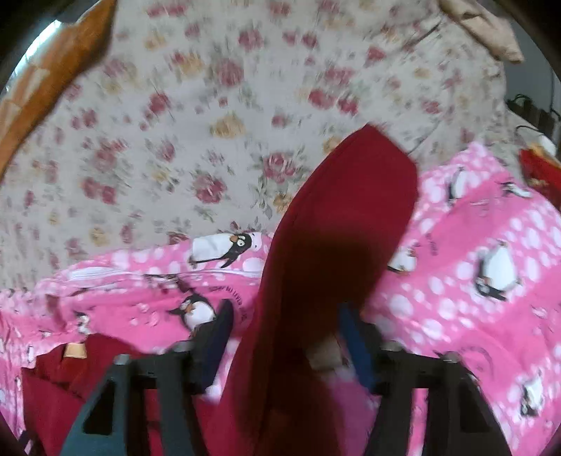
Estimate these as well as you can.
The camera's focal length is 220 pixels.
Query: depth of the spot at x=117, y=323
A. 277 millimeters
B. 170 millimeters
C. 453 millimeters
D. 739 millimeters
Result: B
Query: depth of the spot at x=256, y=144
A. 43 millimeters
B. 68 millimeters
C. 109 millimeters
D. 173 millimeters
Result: D
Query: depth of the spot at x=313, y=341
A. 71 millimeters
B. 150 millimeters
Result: B
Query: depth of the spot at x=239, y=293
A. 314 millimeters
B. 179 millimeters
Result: B
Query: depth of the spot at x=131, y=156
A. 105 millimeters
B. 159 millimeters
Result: B
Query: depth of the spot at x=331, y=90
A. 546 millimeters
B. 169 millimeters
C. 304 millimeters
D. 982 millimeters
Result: B
